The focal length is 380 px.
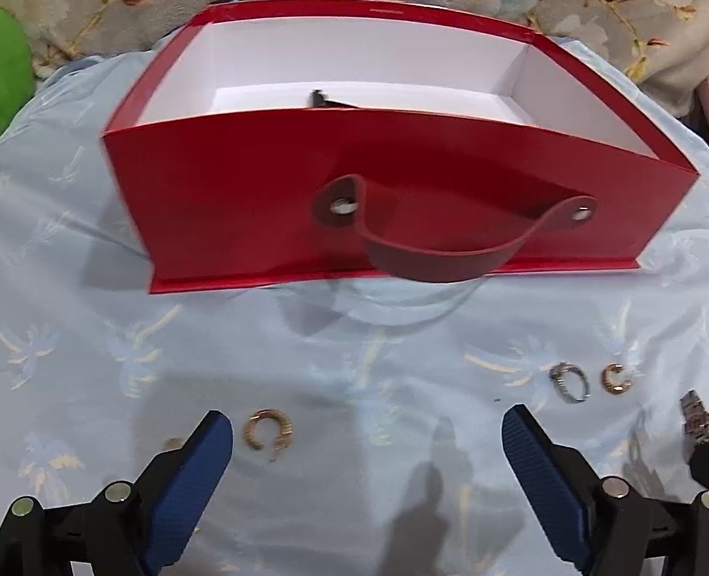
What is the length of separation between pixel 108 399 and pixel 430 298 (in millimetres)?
165

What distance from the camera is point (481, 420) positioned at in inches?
6.08

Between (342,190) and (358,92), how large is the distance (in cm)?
22.9

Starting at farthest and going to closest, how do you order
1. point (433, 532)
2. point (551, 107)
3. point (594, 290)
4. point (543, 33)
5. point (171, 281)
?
point (543, 33) → point (551, 107) → point (594, 290) → point (171, 281) → point (433, 532)

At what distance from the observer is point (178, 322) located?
17.1 centimetres

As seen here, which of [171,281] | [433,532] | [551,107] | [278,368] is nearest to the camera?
[433,532]

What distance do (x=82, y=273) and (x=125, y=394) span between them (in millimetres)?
88

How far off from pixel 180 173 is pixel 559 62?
13.67 inches

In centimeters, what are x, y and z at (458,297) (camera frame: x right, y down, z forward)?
(5.4, 0.5, 19.5)

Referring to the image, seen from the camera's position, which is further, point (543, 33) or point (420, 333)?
point (543, 33)

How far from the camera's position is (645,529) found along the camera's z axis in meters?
0.048

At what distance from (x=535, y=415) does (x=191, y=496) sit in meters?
0.148

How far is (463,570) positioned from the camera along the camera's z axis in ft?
0.375

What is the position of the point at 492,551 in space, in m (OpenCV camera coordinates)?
(0.055, 0.105, 0.119)

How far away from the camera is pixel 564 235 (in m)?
0.196

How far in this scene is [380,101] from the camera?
322 mm

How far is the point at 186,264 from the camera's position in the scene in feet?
0.574

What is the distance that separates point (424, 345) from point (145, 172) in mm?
143

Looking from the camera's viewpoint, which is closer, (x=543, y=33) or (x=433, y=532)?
(x=433, y=532)

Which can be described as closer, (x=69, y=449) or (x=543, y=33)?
(x=69, y=449)

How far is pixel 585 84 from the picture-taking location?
0.843 ft

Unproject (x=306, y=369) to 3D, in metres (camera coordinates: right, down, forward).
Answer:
(-0.021, 0.035, 0.163)

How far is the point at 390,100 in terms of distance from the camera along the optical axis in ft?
1.067
